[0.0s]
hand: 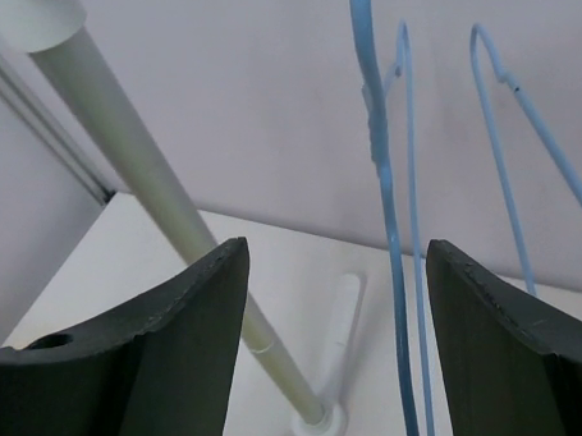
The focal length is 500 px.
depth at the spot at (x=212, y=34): 48.7 cm
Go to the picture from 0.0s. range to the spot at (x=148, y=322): 8.2 cm
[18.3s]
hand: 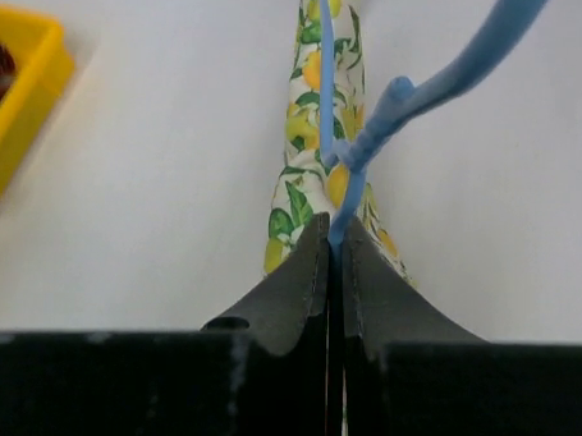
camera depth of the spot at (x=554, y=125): 35.5 cm
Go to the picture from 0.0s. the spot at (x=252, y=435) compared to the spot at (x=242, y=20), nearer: the spot at (x=242, y=20)
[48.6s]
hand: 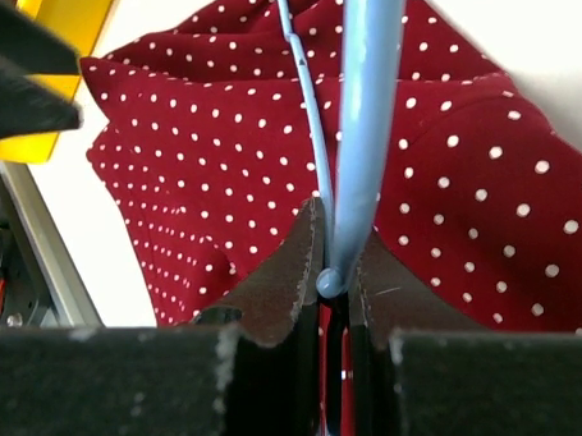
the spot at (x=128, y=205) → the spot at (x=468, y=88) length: 22.7 cm
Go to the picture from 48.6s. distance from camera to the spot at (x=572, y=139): 16.7 cm
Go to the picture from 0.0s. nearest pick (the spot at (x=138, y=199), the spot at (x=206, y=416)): the spot at (x=206, y=416)
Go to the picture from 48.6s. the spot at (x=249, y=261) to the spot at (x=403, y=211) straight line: 9.5 cm
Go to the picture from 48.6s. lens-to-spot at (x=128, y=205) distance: 33.2 cm
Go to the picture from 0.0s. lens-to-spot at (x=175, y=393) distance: 8.7 cm
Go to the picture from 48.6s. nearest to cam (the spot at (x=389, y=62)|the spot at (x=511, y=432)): the spot at (x=511, y=432)
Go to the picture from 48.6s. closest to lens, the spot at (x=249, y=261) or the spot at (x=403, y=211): the spot at (x=403, y=211)
